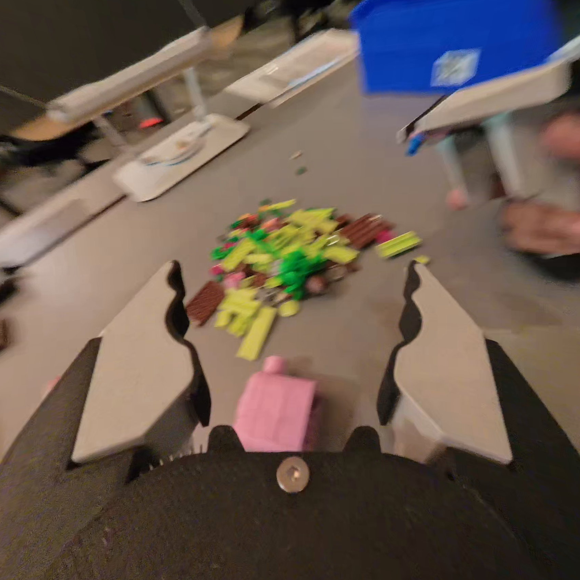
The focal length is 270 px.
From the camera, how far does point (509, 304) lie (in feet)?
0.664

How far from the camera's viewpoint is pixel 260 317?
0.250m

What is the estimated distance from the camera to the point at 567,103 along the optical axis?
0.133 meters

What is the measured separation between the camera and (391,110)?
39.7cm

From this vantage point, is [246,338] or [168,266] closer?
[168,266]

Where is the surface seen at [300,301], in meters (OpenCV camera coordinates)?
(0.011, 0.011, 0.256)

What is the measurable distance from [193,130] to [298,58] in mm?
312

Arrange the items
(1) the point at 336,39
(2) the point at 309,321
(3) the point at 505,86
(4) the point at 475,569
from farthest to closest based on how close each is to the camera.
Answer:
(1) the point at 336,39 > (2) the point at 309,321 > (3) the point at 505,86 > (4) the point at 475,569

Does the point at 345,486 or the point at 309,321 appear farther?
the point at 309,321

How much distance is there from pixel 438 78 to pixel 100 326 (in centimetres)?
53.6

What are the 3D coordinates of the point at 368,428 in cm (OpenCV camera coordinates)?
(1.7, 3.0, 6.0)

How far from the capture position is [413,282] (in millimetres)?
119

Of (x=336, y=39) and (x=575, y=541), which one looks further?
(x=336, y=39)

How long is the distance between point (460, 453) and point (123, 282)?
1.235 ft

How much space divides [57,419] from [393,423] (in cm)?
8.1

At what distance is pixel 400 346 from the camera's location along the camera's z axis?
0.289 ft

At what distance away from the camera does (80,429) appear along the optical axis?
6.2cm

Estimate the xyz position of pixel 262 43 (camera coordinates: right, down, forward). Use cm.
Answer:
(-31.4, -290.7, 322.0)

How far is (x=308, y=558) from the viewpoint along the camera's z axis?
41mm

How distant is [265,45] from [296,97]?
3610 mm

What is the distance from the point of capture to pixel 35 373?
0.991 ft

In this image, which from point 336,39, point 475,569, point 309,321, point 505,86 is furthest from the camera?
point 336,39
